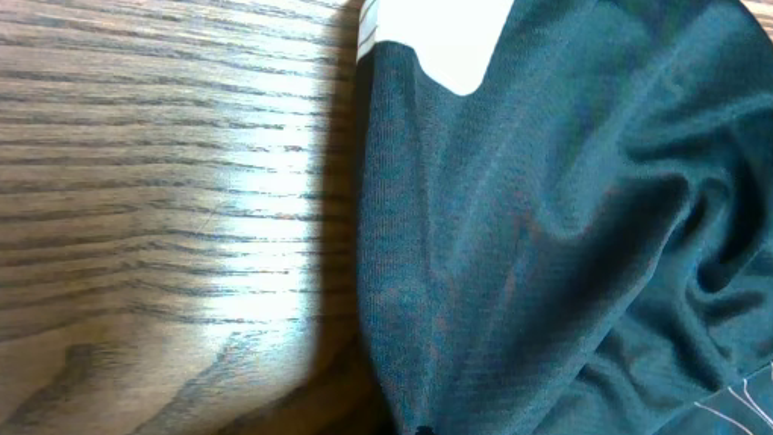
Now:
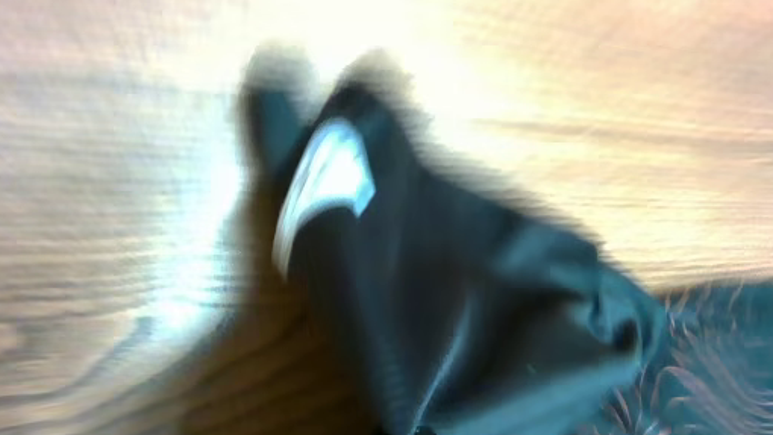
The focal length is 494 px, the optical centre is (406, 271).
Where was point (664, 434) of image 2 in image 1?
out of view
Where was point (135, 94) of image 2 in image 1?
out of view
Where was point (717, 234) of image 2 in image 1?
out of view
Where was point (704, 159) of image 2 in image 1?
out of view
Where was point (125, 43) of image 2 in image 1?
out of view
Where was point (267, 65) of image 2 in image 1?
out of view
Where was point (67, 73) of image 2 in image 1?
out of view
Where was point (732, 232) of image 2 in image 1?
out of view
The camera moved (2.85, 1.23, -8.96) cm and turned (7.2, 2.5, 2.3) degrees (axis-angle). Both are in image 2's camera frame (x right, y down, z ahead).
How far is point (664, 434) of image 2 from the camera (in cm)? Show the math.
Same point in image 1: out of view, so can't triangulate
Estimated depth ~ 29.1 cm
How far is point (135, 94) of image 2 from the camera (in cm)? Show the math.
Same point in image 1: out of view, so can't triangulate
Estimated depth ~ 18.5 cm
